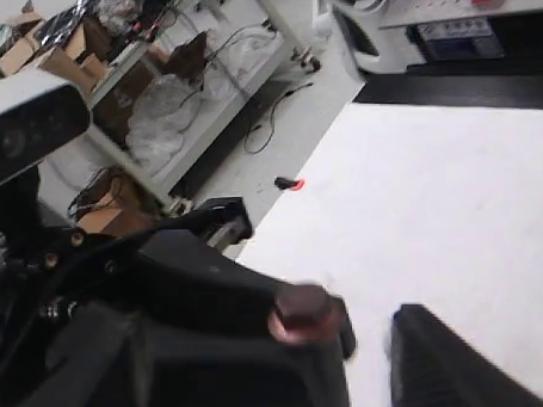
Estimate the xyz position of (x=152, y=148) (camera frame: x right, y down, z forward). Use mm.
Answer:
(-554, -255, 2700)

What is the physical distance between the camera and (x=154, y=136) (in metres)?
2.747

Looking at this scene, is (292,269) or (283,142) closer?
(292,269)

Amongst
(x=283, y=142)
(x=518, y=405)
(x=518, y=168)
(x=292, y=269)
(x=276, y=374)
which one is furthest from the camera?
(x=283, y=142)

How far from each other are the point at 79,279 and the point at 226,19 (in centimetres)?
323.0

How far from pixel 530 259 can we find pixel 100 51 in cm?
226.9

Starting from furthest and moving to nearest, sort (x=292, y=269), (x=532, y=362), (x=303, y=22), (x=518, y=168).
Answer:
1. (x=303, y=22)
2. (x=292, y=269)
3. (x=518, y=168)
4. (x=532, y=362)

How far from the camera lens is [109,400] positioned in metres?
0.092

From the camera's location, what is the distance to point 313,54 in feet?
9.780

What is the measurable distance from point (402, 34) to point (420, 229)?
1.312ft

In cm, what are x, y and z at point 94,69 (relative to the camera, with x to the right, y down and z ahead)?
(-72.7, -55.0, 238.2)

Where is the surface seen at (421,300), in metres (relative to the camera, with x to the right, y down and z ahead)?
(0.153, 0.098, 0.610)

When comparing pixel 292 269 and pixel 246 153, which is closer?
pixel 292 269

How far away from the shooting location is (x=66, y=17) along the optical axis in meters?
2.654

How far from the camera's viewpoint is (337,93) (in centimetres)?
257.1

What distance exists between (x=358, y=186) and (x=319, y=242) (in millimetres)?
95

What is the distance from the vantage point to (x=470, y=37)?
0.829 metres

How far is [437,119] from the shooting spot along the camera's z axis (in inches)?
30.78

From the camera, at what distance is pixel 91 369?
94mm

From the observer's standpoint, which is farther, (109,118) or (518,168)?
(109,118)

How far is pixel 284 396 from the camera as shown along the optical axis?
0.163m

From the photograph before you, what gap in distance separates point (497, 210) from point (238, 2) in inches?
128.49

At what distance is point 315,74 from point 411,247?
226.4 centimetres
